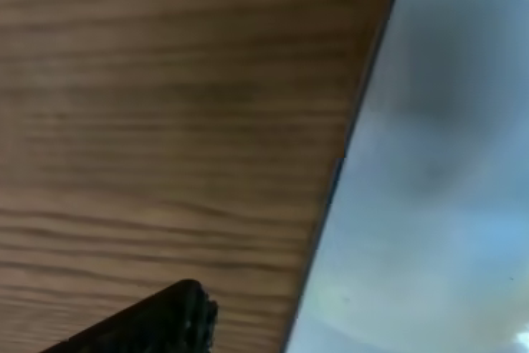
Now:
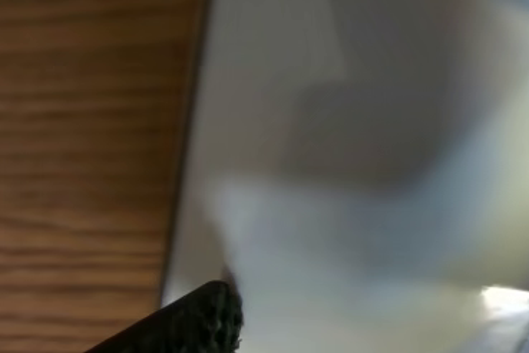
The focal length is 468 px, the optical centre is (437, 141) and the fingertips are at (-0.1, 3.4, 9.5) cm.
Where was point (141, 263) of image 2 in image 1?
[286, 247]
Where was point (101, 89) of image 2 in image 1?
[280, 110]
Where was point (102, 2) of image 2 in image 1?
[292, 47]
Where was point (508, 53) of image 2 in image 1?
out of view
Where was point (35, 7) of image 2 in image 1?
[245, 50]
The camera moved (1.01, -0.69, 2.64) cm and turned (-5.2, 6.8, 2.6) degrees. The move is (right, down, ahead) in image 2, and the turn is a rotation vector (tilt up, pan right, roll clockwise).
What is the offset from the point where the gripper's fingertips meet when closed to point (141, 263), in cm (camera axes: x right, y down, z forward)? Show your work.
In image 1: (286, 247)
Lens distortion: small
With the camera's turn undone = (286, 247) rotated by (5.2, -6.8, -2.6) degrees = (229, 215)
Disparity in x = 229 - 141 = 88 px
Pixels from centre = 229 - 437 = -208 px
Depth = (focal length × move right - pixels from centre × move ahead) / disparity = (468 × 1.01 - (-208) × 2.64) / 88 = (472.68 - (-549.12)) / 88 = 1021.8 / 88 = 11.6 cm
Right of the camera = (x - centre x) × depth / focal length = (141 - 437) × 11.6 / 468 = -7.3 cm
Down from the camera = (y - centre y) × depth / focal length = (263 - 141) × 11.6 / 468 = 3.0 cm
From the fingertips = (right, down, depth) - fingertips = (-7.3, 3.0, 11.6) - (-0.1, 3.4, 9.5) = (-7.2, -0.4, 2.1) cm
Between the fingers? no
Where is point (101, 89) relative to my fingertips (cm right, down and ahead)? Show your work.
In image 1: (280, 110)
Lens distortion: small
With the camera's turn undone = (280, 110) rotated by (5.2, -6.8, -2.6) degrees = (211, 73)
Disparity in x = 211 - 101 = 110 px
Pixels from centre = 211 - 437 = -226 px
Depth = (focal length × move right - pixels from centre × move ahead) / disparity = (468 × 1.01 - (-226) × 2.64) / 110 = (472.68 - (-596.64)) / 110 = 1069.32 / 110 = 9.7 cm
Right of the camera = (x - centre x) × depth / focal length = (101 - 437) × 9.7 / 468 = -7.0 cm
Down from the camera = (y - centre y) × depth / focal length = (89 - 141) × 9.7 / 468 = -1.1 cm
From the fingertips = (right, down, depth) - fingertips = (-7.0, -1.1, 9.7) - (-0.1, 3.4, 9.5) = (-6.9, -4.5, 0.2) cm
Between the fingers? no
